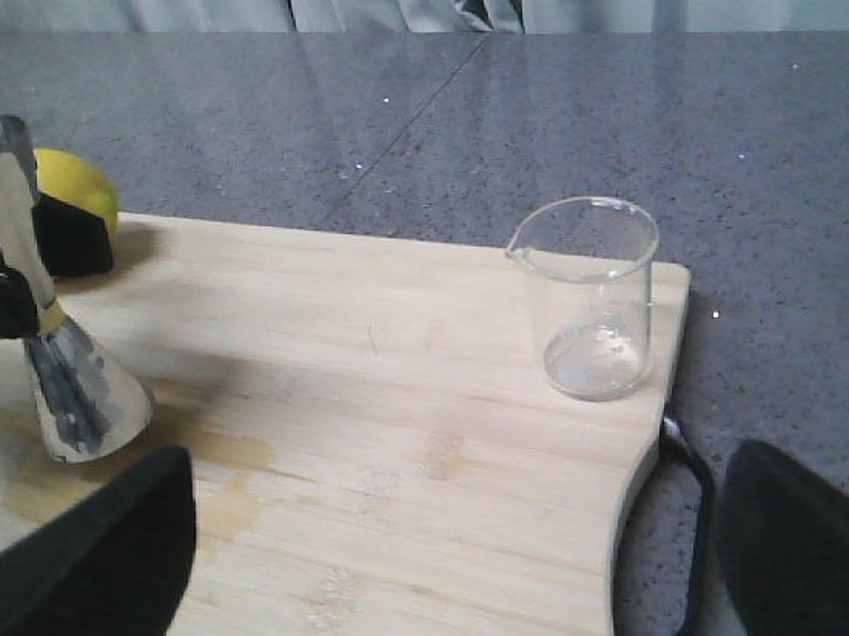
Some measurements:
### Put a dot at the midpoint of the lemon seen at (68, 177) and the black handle seen at (674, 447): is the black handle seen at (674, 447) to the dot's right or left?
right

### To crop away whatever lies beyond the black handle seen at (674, 447), on the side opposite the jigger seen at (91, 404), which edge of the image would you trim, left or right?
right

### Which direction in the camera image, left or right, would you advise sending the gripper so it ends up nearer the jigger seen at (91, 404)?
left

### If each half of the frame held a separate inventory, which half's inventory, left or right, would contain the lemon seen at (68, 177)?
left

